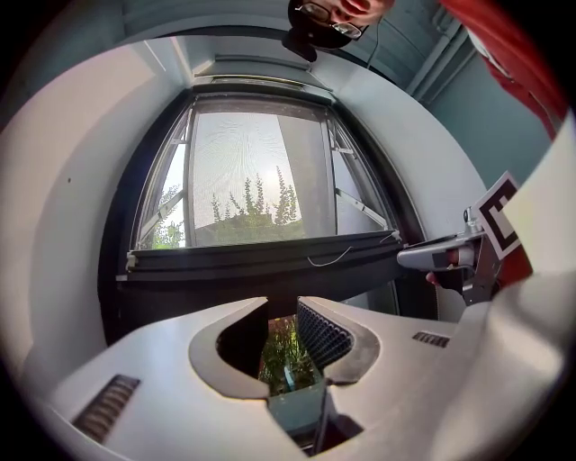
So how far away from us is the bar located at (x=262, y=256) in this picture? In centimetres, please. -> 22.6 centimetres
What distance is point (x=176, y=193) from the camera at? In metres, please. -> 0.414 metres
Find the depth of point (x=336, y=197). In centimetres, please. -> 64.1 centimetres
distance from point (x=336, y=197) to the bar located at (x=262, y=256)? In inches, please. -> 21.4 inches
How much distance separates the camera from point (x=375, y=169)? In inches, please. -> 16.4 inches
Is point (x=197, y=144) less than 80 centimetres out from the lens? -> Yes
